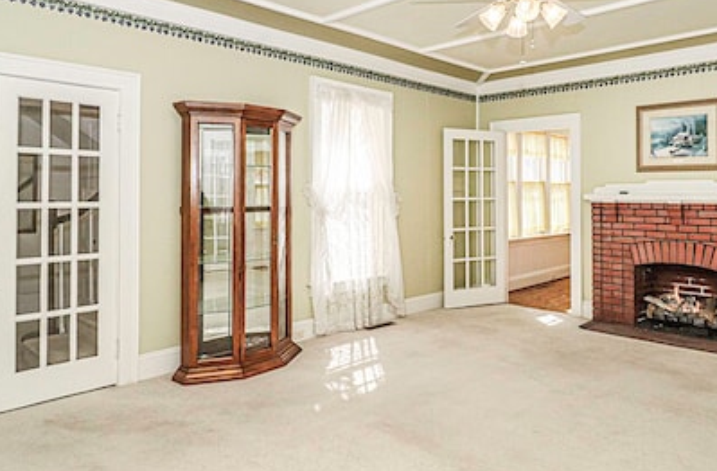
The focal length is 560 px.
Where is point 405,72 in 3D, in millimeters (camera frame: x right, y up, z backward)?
(502, 1749, -5930)

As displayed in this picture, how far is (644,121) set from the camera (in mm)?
5693

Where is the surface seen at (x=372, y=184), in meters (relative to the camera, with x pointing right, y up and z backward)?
(0.15, 0.52, -5.65)

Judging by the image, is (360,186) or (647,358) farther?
(360,186)

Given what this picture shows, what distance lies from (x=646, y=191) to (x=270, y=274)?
3.79 m

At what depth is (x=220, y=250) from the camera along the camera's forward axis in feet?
13.5

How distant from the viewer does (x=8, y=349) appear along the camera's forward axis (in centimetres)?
349

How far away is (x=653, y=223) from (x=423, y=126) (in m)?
2.54

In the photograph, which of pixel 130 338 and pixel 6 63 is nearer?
pixel 6 63

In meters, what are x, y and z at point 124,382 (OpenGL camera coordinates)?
(-1.62, -1.01, -4.00)

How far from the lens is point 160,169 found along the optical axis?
4.11 metres

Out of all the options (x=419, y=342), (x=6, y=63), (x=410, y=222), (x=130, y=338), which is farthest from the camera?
(x=410, y=222)

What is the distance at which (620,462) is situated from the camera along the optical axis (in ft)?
9.50

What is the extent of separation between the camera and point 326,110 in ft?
17.2

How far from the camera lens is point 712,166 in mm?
5324

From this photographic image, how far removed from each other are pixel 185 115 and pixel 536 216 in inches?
237

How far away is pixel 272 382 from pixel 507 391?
5.32ft

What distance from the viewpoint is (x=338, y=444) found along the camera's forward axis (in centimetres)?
308

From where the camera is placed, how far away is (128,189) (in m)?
3.92

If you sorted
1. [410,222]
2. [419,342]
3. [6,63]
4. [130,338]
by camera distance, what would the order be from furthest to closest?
1. [410,222]
2. [419,342]
3. [130,338]
4. [6,63]

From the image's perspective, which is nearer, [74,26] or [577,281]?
[74,26]

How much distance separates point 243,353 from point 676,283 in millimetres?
4345

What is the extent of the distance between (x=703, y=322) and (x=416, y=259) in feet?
9.26
